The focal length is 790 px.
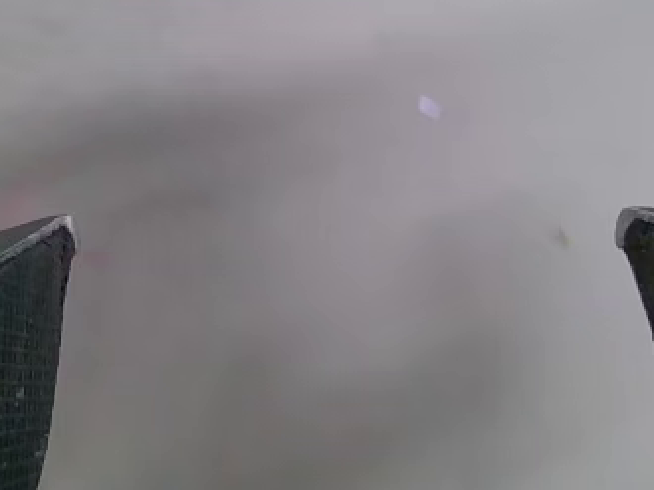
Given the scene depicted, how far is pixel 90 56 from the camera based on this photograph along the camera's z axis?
146mm

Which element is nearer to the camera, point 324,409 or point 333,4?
point 324,409

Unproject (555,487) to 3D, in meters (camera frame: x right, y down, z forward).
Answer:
(0.039, 0.041, 0.141)

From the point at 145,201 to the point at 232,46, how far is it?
4.3 centimetres

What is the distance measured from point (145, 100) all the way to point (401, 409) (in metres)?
0.074

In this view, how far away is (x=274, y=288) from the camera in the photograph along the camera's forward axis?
0.459ft

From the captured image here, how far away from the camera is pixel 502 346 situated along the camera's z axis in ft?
0.493

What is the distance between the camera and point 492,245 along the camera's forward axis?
161 millimetres

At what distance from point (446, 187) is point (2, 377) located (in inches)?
4.32

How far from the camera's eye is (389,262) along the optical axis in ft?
0.496

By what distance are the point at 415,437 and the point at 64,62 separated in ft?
0.307

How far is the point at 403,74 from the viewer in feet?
0.576

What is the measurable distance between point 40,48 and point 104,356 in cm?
6.2

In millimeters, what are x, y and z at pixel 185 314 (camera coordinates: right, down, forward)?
(-24, 12, 131)

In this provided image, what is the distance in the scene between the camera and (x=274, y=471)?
0.412ft

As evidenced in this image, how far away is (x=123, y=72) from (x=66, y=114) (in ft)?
0.051

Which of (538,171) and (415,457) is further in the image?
(538,171)

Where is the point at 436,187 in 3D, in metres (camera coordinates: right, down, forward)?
(0.022, -0.012, 0.164)

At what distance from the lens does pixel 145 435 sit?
0.119m

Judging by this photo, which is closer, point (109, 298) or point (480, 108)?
point (109, 298)

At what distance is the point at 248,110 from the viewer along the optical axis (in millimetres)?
155
